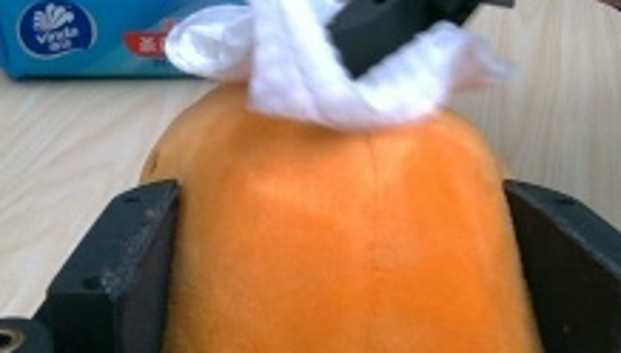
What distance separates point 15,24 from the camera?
282 millimetres

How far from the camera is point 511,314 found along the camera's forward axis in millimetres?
85

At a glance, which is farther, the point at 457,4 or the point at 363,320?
the point at 457,4

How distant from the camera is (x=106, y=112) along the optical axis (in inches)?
11.55

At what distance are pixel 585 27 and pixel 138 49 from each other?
0.913 feet

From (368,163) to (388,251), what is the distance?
14mm

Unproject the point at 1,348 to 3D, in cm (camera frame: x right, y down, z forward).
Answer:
(-3.3, 1.8, 6.4)

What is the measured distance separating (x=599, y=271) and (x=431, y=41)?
0.183ft

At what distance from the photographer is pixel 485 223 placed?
0.091 metres

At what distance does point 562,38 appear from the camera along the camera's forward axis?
0.385m

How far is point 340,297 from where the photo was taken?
81 mm

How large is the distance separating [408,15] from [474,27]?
11.44 inches

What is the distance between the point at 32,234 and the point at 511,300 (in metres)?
0.201

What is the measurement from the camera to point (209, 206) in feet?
0.301

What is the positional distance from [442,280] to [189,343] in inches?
1.37

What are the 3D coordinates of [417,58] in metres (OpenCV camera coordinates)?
(0.020, -0.022, 0.116)

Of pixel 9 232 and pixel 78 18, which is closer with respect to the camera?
pixel 9 232

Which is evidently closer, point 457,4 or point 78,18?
point 457,4

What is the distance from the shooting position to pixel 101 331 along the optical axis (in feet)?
0.227

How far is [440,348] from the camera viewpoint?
0.079m

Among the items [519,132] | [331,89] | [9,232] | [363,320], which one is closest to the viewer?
[363,320]

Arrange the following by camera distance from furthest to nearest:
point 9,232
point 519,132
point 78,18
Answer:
1. point 519,132
2. point 78,18
3. point 9,232

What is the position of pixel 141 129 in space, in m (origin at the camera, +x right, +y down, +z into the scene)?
(-0.079, -0.022, 0.286)
